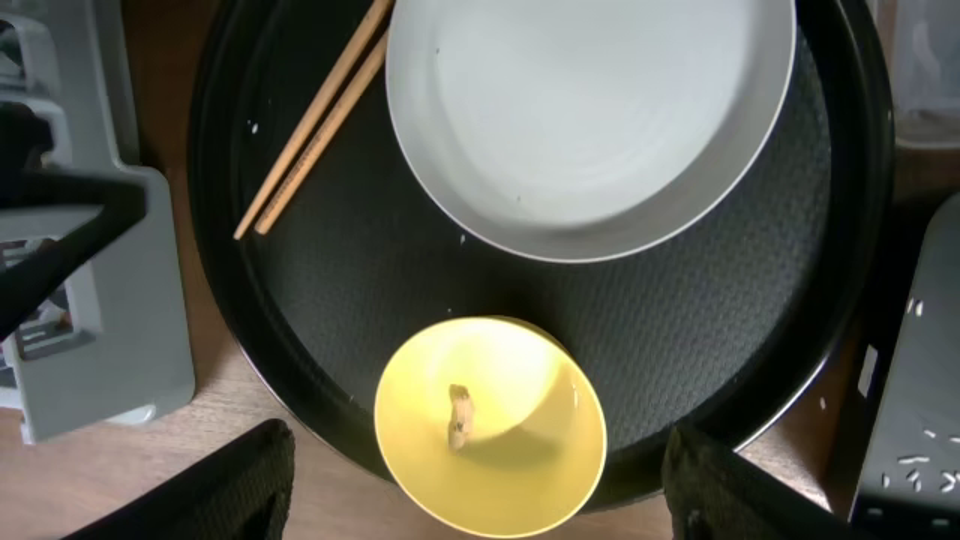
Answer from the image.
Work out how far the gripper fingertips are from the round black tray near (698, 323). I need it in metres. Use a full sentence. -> Distance from the claw tips to the round black tray near (698, 323) is estimated at 0.20 m.
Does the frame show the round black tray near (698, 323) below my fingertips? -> No.
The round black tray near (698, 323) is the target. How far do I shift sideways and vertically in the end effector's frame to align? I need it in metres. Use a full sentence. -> The alignment correction needed for the round black tray near (698, 323) in the tool frame is 0.12 m to the right and 0.06 m down.
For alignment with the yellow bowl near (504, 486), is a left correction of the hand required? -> No.
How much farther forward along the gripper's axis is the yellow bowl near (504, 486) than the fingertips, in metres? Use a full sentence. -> Depth-wise, along the approach, the yellow bowl near (504, 486) lies in front of the fingers by 0.12 m.
